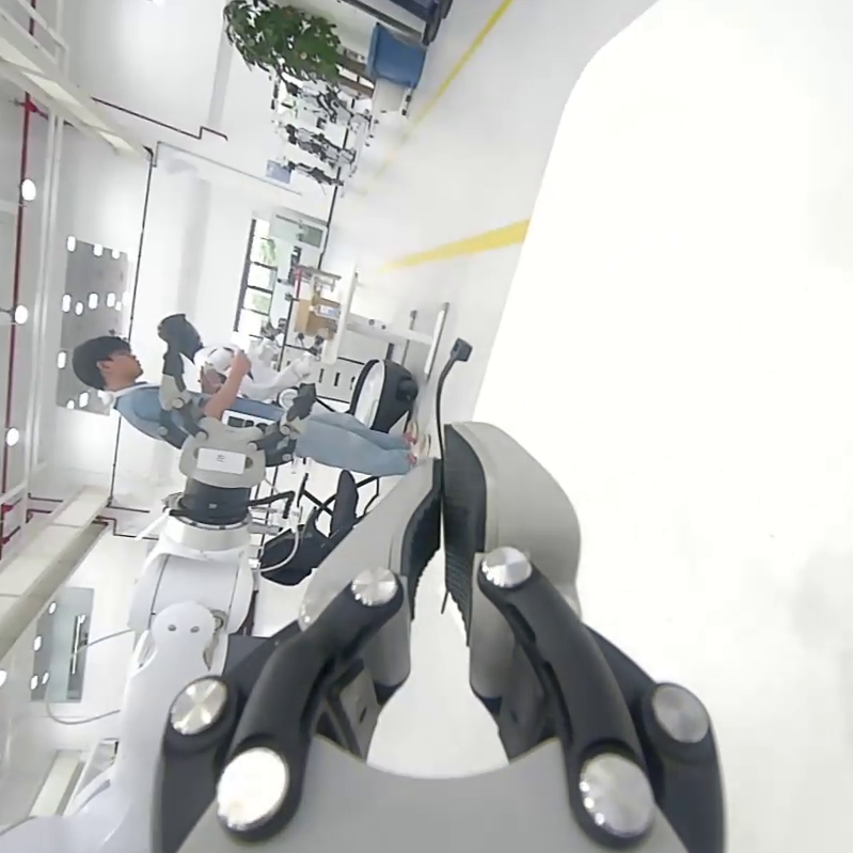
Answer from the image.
Report the longest visible dimension of the green plant seen at (277, 37). Tell me briefly.
Answer: The span of the green plant seen at (277, 37) along its longest direction is 3.5 ft.
I want to know how far the green plant seen at (277, 37) is from the camera. Tell me briefly.
Answer: The distance between the lens and the green plant seen at (277, 37) is 14.5 ft.
